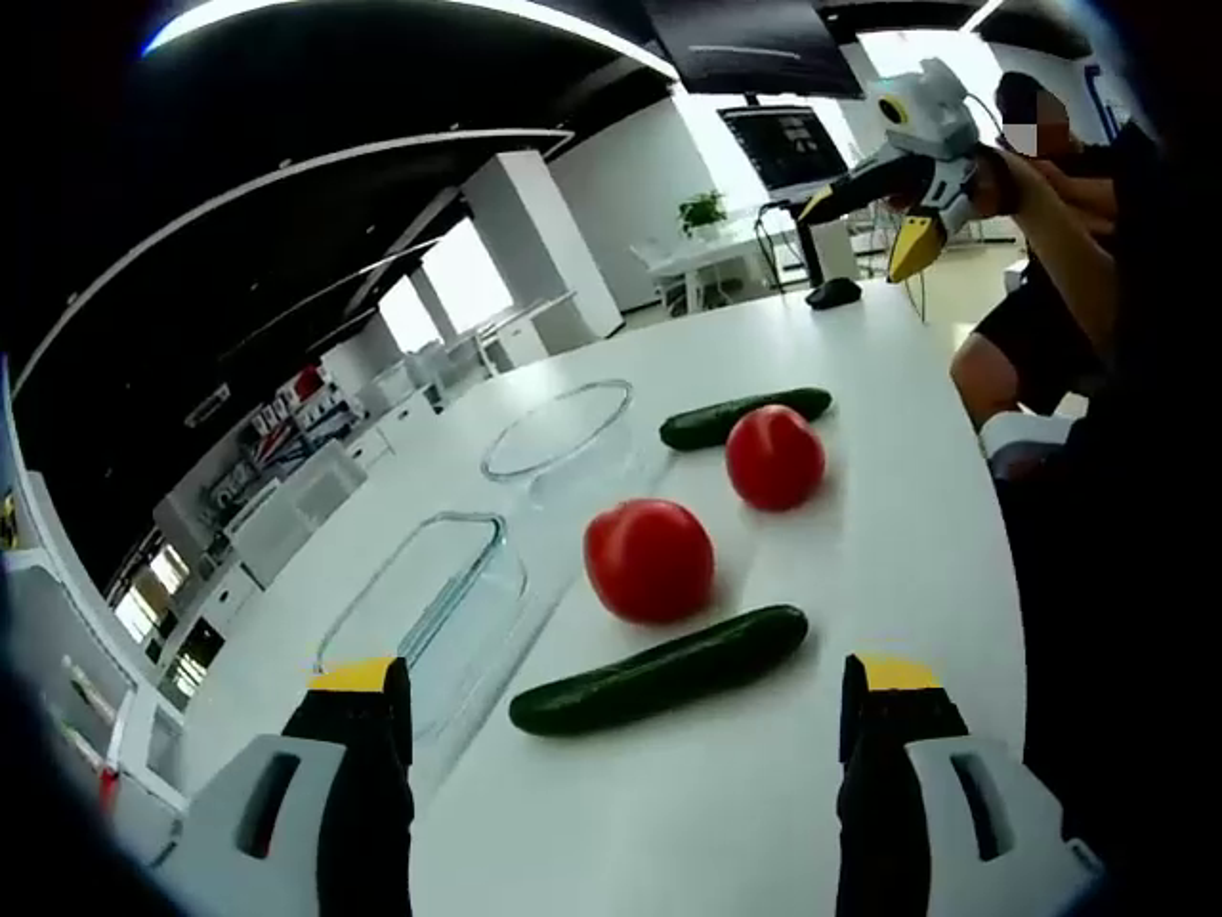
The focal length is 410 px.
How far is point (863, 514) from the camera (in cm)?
21.8
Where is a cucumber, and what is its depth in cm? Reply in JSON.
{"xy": [736, 650], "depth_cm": 16.2}
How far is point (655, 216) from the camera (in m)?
4.01
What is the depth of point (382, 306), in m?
5.28
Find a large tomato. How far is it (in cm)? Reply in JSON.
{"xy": [646, 545], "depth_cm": 20.1}
